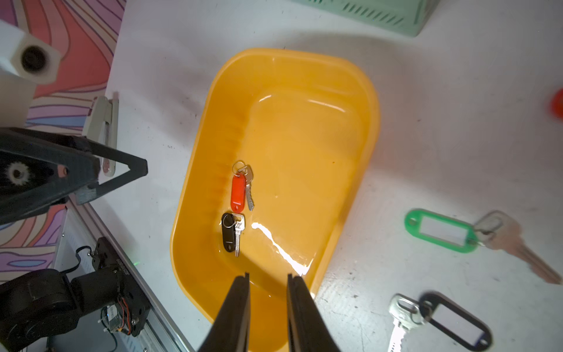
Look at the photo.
The remaining forward travel before the fingers are even with the red-tagged key is 160 millimetres.
Measured sideways from the fingers, the position of the red-tagged key is 44 millimetres to the left.
